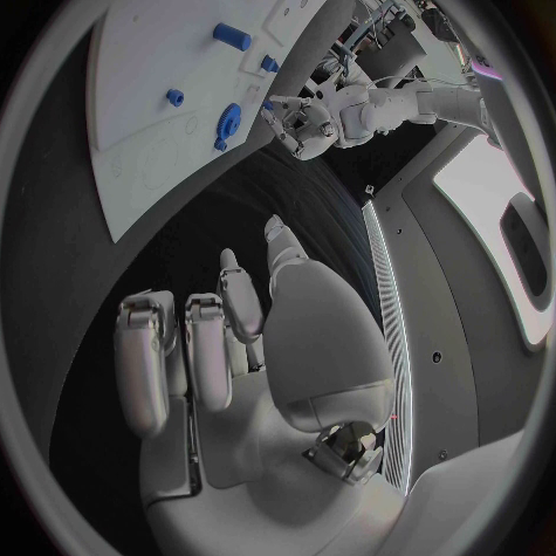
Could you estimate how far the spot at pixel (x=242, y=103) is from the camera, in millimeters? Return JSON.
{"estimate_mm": 232}

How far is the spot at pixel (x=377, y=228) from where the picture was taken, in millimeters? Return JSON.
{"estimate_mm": 2346}

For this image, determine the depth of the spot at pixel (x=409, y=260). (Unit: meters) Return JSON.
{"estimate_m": 1.623}

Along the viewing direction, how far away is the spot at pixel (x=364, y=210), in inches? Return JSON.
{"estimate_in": 111.7}

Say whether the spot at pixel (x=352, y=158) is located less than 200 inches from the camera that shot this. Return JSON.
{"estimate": true}

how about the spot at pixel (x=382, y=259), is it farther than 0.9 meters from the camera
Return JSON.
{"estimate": true}

